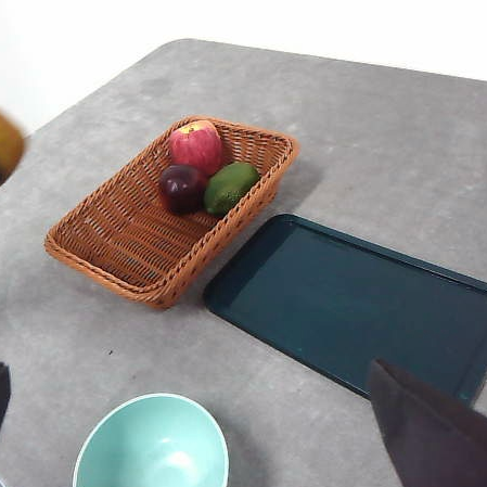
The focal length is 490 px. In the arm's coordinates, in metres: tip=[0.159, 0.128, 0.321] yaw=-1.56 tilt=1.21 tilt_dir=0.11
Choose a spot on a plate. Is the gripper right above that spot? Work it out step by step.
Plate: pixel (354, 298)
Spot straight below the gripper: below the picture
Offset right in the picture ≈ 0.096 m
Offset up in the picture ≈ 0.262 m
Picture right, in the arm's axes = (cos(yaw), sin(yaw)) = (cos(-1.56), sin(-1.56)) = (0.011, -1.000)
Picture up, in the arm's axes = (-sin(yaw), cos(yaw)) = (1.000, 0.011)
Move = offset right × picture right + offset up × picture up = 0.096 × (0.011, -1.000) + 0.262 × (1.000, 0.011) = (0.263, -0.093) m
Target = tip + move = (0.159, 0.128) + (0.263, -0.093) = (0.422, 0.035) m
Distance to move = √(0.263² + (-0.093)²) = 0.279 m
Lined up (within 0.02 m)? 0.279 ≥ 0.02, so no
